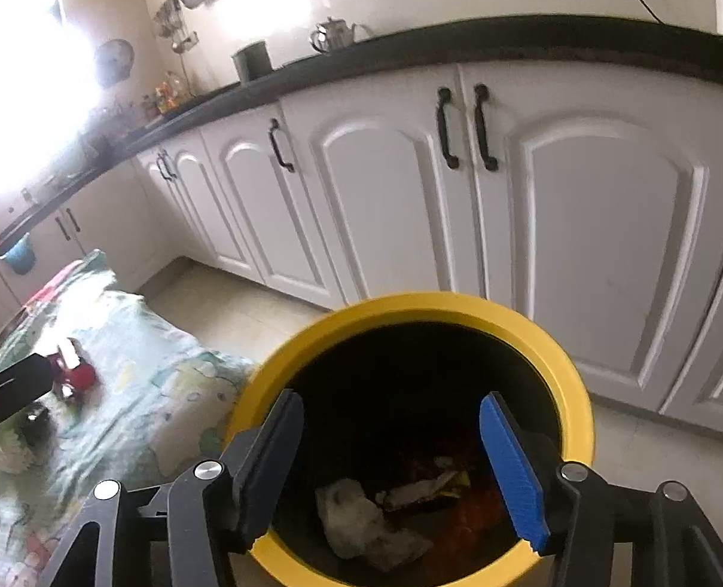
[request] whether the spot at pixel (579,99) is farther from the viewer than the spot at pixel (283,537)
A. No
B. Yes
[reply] B
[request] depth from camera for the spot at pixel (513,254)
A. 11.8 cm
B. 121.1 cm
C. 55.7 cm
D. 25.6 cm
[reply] C
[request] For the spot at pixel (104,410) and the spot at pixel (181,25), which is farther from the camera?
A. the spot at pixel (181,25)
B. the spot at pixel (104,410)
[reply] A
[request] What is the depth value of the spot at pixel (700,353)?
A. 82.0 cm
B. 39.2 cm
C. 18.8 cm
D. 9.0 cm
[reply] B
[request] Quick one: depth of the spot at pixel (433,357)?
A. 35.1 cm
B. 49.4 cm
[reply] A
